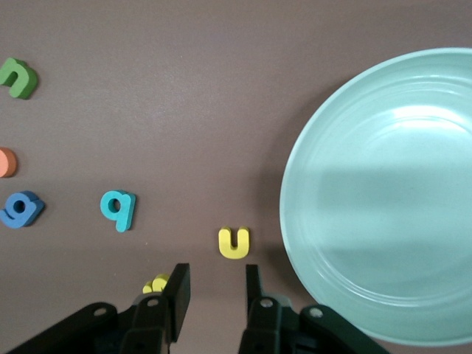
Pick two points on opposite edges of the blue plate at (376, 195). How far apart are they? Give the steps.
Actual span ≈ 18.6 cm
Edge pixels: (376, 66), (376, 336)
Span in pixels = 336 - 66 = 270 px
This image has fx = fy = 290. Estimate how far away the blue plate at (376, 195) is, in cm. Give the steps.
Distance = focal length × actual span / span in pixels = 290 × 18.6 / 270 = 20.0 cm
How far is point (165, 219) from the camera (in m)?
0.232
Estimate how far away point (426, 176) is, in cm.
20.3
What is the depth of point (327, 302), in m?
0.205
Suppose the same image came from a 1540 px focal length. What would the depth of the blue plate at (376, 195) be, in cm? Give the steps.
Distance = focal length × actual span / span in pixels = 1540 × 18.6 / 270 = 106.1 cm
